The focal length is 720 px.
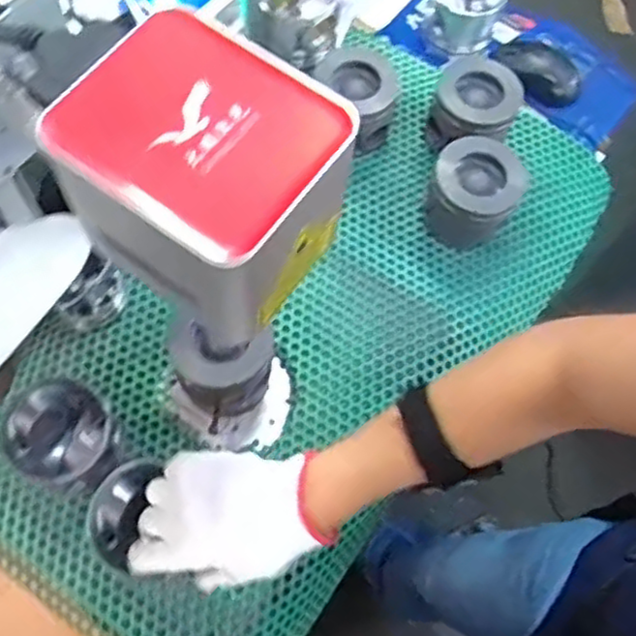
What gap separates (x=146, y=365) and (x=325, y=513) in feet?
0.941

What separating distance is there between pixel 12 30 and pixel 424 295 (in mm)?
487

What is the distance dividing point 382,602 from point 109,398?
2.699 ft

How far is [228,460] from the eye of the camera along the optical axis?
0.537m

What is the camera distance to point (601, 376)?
0.419 m

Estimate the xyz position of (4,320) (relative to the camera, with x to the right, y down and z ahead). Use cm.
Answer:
(-23.4, 0.2, 53.5)

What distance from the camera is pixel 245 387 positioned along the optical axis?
658mm

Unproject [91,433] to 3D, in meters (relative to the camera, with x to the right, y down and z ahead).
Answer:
(-0.189, 0.096, 0.599)

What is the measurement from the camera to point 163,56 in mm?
337

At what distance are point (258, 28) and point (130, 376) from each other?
41.5 cm

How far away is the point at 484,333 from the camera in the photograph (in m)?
0.758

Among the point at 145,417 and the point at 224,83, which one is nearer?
the point at 224,83

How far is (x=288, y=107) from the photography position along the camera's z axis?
335 mm

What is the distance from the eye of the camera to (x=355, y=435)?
489mm

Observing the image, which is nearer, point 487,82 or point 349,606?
point 487,82

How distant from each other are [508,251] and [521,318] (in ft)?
0.243

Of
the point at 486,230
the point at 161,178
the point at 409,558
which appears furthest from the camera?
the point at 409,558

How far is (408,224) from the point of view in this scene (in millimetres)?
792

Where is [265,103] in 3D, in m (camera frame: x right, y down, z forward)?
(-0.024, -0.099, 0.334)

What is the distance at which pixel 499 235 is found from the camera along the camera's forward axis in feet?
2.611

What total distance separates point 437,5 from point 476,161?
26.0cm

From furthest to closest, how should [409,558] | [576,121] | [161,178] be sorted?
[409,558] > [576,121] > [161,178]

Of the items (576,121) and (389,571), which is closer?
(576,121)
